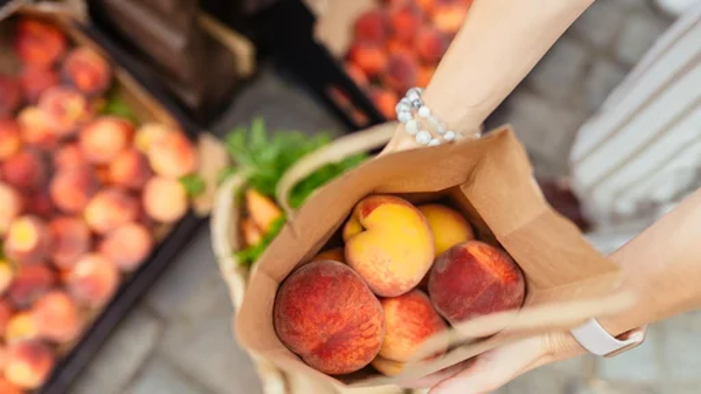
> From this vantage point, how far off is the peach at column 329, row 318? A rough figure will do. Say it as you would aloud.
Twenty-three inches
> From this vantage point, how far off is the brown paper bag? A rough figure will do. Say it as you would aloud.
Twenty-four inches
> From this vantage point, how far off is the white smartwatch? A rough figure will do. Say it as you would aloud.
Twenty-five inches
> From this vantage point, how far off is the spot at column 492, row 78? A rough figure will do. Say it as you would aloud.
Twenty-five inches
